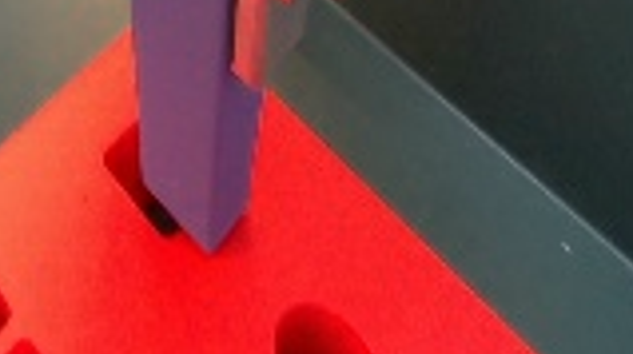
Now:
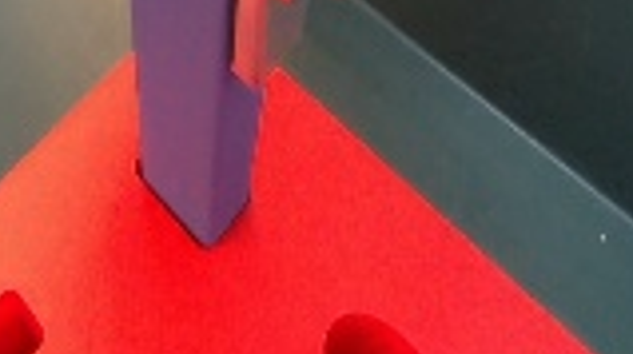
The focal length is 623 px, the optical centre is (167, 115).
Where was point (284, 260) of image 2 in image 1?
[242, 252]
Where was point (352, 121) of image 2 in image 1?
[324, 123]
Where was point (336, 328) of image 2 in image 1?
[289, 316]
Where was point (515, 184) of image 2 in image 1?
[480, 190]
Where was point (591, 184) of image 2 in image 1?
[554, 192]
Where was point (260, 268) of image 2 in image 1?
[218, 259]
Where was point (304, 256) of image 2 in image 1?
[261, 249]
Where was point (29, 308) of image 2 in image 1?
out of view
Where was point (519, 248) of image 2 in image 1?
[480, 251]
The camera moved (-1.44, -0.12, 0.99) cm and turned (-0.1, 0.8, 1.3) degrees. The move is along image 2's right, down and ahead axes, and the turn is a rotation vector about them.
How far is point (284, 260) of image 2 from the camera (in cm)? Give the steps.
In image 1: (242, 252)
Lens distortion: small, but non-square pixels can throw off triangulation
Estimated depth ≈ 19.4 cm
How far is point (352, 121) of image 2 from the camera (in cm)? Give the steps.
In image 1: (324, 123)
Lens distortion: small
Without the rotation = (324, 123) rotated by (0.1, -0.8, -1.3) degrees = (315, 118)
Parallax in x = 315 - 352 = -37 px
Pixels from centre = 315 - 167 = 148 px
Depth = (focal length * move right - pixels from centre * move ahead) / parallax = (623 * (-1.44) - 148 * 0.99) / (-37) = (-897.12 - 146.52) / (-37) = -1043.64 / (-37) = 28.2 cm
